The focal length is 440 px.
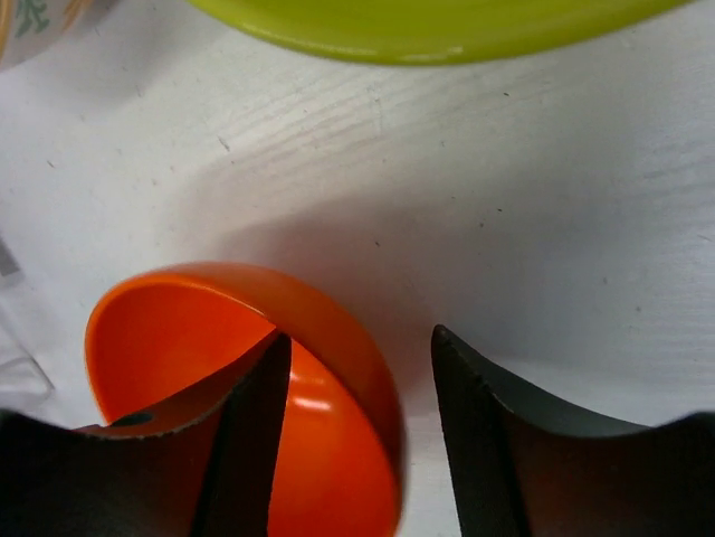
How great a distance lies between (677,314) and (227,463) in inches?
4.59

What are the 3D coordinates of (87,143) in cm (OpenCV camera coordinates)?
(-11.8, -5.6, 18.4)

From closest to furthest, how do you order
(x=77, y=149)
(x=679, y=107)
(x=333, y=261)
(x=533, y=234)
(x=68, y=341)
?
(x=679, y=107) < (x=533, y=234) < (x=333, y=261) < (x=77, y=149) < (x=68, y=341)

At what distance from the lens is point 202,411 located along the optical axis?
0.082 meters

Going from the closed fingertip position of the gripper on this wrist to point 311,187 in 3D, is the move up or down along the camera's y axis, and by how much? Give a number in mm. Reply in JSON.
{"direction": "up", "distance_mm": 47}

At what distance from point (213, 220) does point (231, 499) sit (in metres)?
0.113

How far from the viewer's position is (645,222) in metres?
0.109

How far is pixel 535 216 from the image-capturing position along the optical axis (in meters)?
0.120

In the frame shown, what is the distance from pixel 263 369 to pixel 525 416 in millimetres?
65

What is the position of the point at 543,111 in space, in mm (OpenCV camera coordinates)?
(44, -41, 108)

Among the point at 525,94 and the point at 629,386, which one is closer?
the point at 525,94

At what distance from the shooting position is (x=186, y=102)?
15.3 cm

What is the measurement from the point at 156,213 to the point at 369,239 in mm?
99

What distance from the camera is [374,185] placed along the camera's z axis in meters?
0.136

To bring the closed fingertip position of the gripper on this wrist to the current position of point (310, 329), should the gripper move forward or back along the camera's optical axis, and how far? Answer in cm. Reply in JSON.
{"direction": "back", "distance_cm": 4.1}

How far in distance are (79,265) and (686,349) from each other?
26.3cm

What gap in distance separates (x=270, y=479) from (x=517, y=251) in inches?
3.70

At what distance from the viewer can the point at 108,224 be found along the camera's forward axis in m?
0.202

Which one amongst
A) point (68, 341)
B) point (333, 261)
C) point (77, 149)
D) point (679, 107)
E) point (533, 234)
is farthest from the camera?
point (68, 341)

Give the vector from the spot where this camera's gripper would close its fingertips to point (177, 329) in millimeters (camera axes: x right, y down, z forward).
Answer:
(-66, 1, 6)

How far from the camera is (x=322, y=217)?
15.0cm

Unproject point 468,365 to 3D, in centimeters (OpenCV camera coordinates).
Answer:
(2.5, 2.2, 10.7)

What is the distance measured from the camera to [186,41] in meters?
0.142

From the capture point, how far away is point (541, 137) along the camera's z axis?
4.36 inches

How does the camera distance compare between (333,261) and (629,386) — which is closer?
(629,386)

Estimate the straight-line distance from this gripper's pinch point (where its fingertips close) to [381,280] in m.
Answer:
0.018

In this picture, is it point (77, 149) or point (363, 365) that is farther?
point (77, 149)
